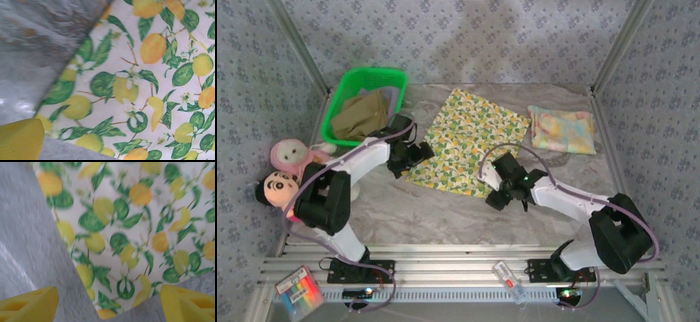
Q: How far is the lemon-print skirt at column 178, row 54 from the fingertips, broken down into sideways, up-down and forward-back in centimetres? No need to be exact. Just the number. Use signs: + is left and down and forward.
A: -4, -1, 7
